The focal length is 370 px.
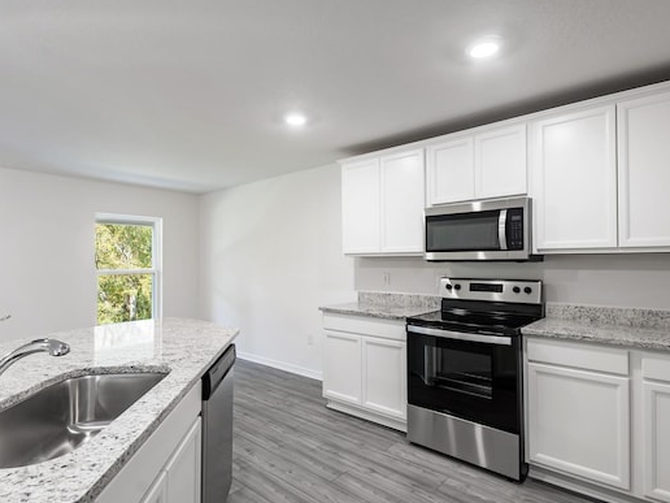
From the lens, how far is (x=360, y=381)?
3096 millimetres

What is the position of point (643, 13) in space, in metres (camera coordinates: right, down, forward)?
(1.30, -1.00, 1.63)

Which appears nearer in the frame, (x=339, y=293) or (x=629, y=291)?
(x=629, y=291)

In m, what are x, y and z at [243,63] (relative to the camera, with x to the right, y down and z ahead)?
(-0.48, -0.98, 1.97)

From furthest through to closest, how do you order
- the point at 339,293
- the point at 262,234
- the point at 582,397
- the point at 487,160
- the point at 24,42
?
the point at 262,234, the point at 339,293, the point at 487,160, the point at 582,397, the point at 24,42

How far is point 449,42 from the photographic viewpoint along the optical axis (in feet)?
5.96

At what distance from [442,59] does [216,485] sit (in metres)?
2.37

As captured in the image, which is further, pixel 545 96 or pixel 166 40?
pixel 545 96

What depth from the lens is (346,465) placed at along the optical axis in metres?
2.42

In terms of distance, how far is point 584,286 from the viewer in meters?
2.56

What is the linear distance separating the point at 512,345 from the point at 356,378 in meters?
1.35

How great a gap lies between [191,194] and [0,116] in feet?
10.4

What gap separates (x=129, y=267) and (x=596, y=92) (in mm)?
5435

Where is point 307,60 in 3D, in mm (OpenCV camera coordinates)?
(-146, -986, 1957)

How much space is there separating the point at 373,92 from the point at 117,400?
7.02 feet

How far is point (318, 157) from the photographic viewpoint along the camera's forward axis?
3.85m

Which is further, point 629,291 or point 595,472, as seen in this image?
point 629,291

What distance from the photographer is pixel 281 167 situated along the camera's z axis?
420 centimetres

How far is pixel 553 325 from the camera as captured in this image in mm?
2341

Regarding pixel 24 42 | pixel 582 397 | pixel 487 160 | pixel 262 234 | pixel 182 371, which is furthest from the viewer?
pixel 262 234

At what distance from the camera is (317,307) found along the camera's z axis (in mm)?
4216

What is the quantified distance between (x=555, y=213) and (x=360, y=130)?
5.01ft

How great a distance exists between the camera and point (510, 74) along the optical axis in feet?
7.04
